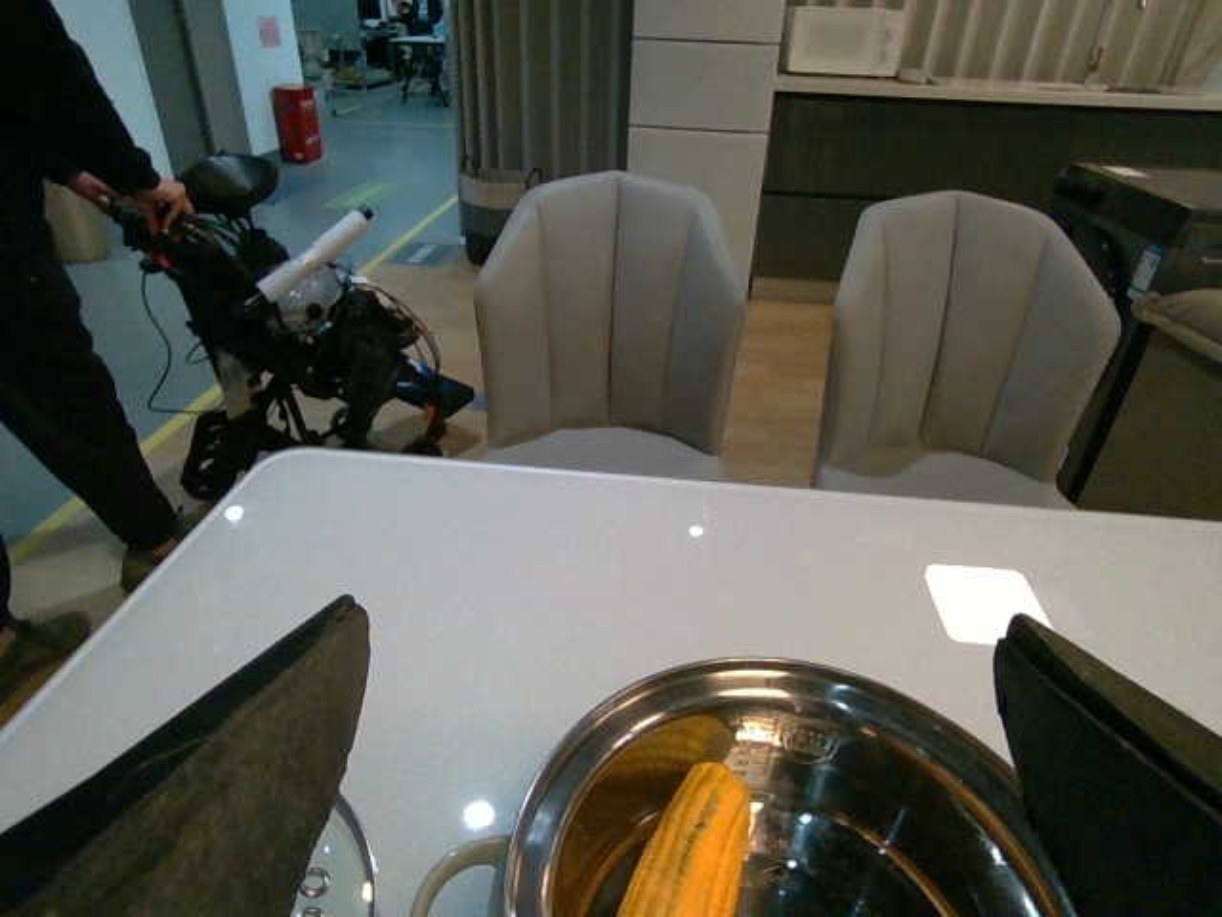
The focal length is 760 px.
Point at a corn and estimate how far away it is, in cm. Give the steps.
Location: (692, 866)
Opposite edges: (653, 836), (745, 851)
Span in pixels = √((745 − 653)² + (851 − 836)²) = 93 px
Actual span ≈ 4.3 cm
Depth = focal length × actual span / span in pixels = 760 × 4.3 / 93 = 35.1 cm
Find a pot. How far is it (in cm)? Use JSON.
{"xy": [575, 767], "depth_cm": 34.0}
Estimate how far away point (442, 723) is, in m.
0.53
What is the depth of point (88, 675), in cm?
55.8
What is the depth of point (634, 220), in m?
1.31
